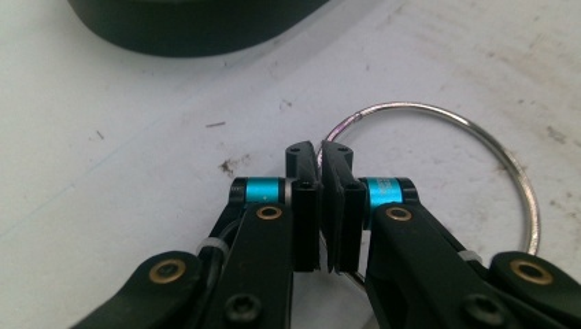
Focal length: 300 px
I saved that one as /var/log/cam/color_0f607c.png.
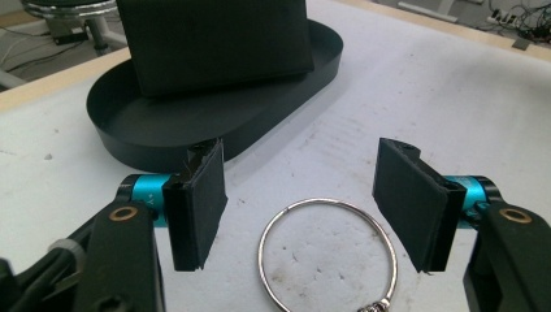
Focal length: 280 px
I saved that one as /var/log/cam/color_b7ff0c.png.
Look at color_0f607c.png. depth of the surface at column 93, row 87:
14 centimeters
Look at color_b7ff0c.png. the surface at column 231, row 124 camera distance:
26 centimeters
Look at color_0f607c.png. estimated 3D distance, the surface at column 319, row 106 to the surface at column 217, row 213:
7 centimeters
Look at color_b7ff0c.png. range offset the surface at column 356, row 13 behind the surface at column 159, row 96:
21 centimeters
